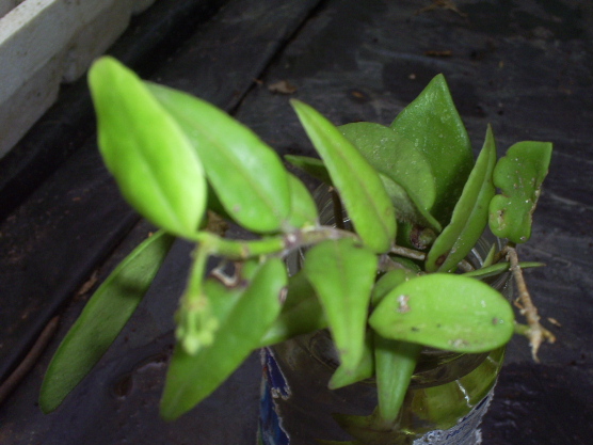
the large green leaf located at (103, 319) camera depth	28.1 cm
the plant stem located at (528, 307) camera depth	25.8 cm
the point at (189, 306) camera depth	21.6 cm
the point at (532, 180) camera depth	30.4 cm
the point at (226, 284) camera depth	23.5 cm
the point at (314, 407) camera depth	35.6 cm
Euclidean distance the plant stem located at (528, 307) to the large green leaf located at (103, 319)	12.2 cm
